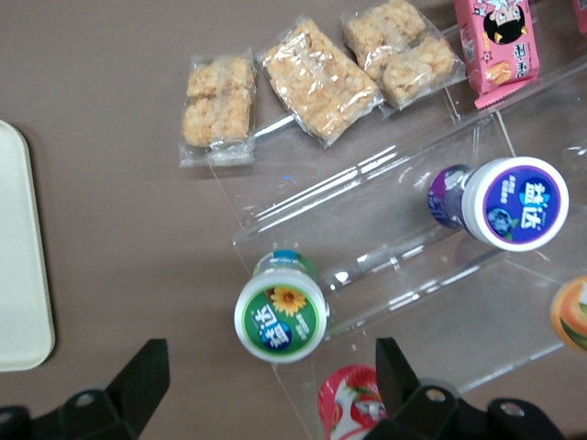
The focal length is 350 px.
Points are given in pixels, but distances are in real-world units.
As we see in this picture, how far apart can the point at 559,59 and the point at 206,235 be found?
0.401 meters

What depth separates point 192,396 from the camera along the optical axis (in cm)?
39.1

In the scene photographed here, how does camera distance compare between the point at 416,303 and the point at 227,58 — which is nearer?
the point at 227,58

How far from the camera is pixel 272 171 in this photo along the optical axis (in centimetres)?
36.5

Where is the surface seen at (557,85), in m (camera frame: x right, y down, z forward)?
(0.263, -0.137, 0.355)

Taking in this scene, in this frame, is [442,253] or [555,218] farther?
[442,253]

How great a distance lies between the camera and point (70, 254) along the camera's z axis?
14.79 inches

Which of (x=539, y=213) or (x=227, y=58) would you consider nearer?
(x=539, y=213)

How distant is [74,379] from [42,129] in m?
0.273

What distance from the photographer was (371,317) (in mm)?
380

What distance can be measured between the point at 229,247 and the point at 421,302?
212 millimetres

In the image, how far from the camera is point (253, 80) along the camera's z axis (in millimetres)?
339

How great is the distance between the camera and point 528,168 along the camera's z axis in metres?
0.196

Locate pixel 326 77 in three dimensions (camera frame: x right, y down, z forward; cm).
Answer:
(2.6, -12.9, 31.8)

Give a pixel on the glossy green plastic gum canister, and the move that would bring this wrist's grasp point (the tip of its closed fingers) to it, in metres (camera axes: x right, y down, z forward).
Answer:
(281, 316), offset (0.000, 0.002, 0.050)

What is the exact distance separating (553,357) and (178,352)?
0.411m

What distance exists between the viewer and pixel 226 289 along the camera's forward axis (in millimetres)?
378

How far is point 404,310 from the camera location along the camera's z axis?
0.379 m
